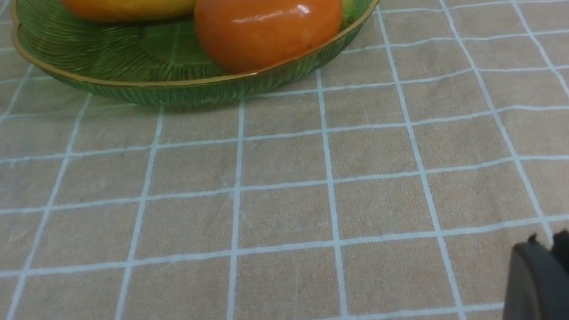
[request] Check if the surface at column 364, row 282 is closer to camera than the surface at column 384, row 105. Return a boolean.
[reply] True
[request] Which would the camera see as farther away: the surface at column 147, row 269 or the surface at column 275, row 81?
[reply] The surface at column 275, row 81.
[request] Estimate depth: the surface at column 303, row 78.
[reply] 36.6 centimetres.
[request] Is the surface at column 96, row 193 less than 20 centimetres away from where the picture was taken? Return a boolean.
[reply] False
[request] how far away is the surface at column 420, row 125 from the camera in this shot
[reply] 32.5 centimetres.
